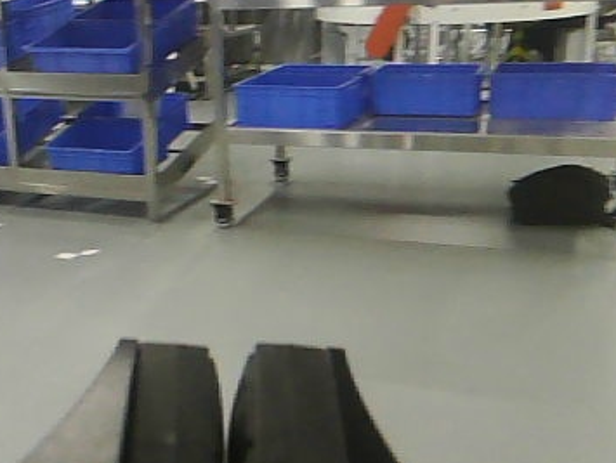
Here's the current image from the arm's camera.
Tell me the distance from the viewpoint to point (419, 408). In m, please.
1.91 metres
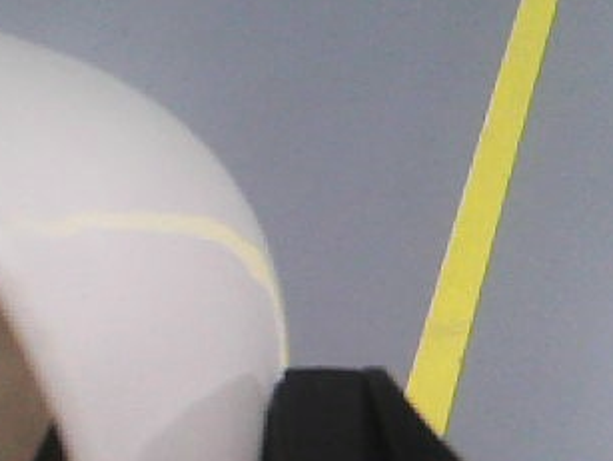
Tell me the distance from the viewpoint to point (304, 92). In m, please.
1.51 metres
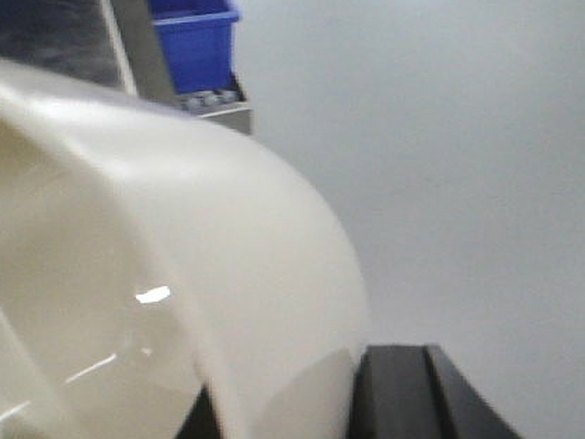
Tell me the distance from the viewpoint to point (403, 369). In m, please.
0.11 metres
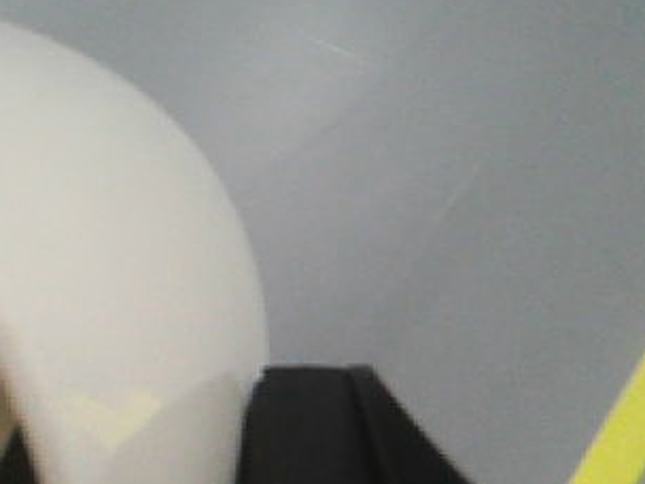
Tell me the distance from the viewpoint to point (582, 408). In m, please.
1.18 metres
